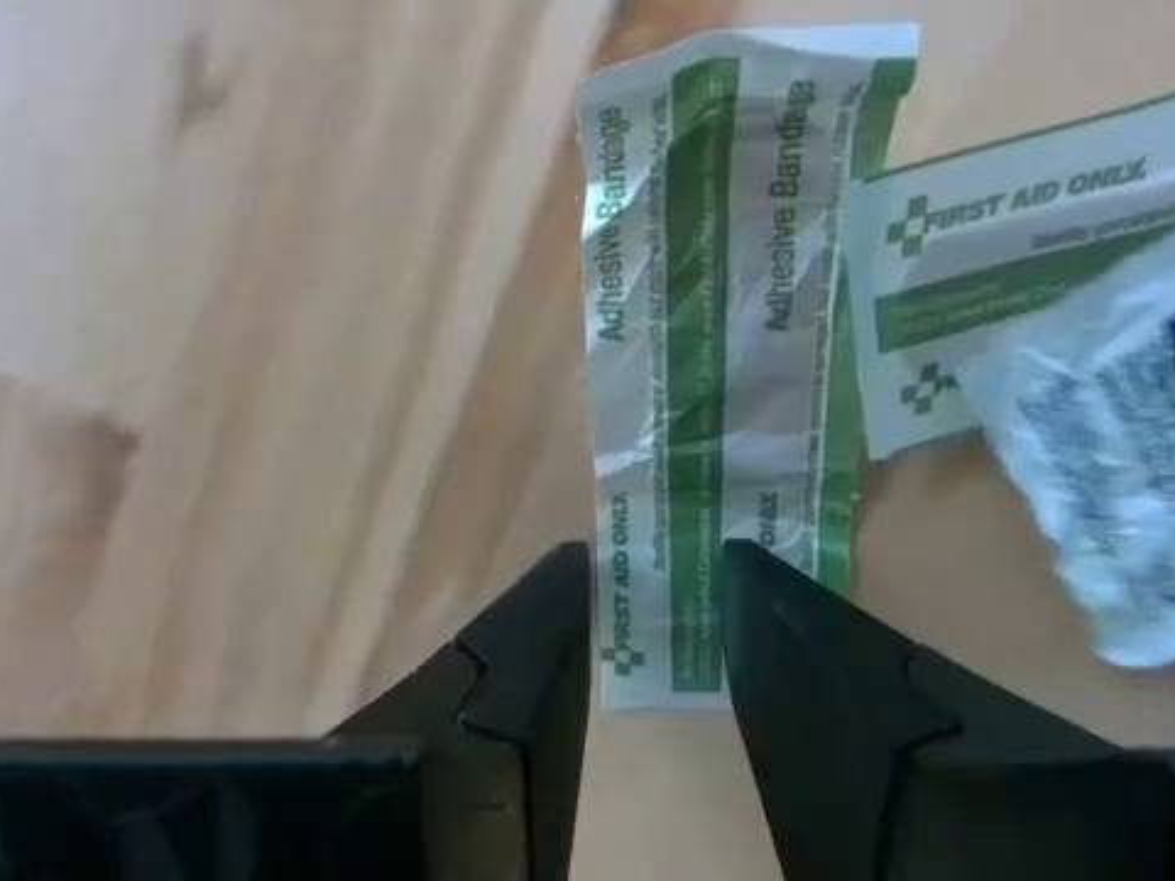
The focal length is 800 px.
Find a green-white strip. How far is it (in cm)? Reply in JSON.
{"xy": [708, 81], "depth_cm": 8.6}
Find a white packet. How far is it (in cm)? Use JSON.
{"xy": [1166, 392], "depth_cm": 8.6}
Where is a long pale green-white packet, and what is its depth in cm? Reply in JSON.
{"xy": [735, 123], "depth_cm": 8.7}
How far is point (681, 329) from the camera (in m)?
0.095
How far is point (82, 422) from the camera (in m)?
0.109
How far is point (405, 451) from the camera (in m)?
0.103
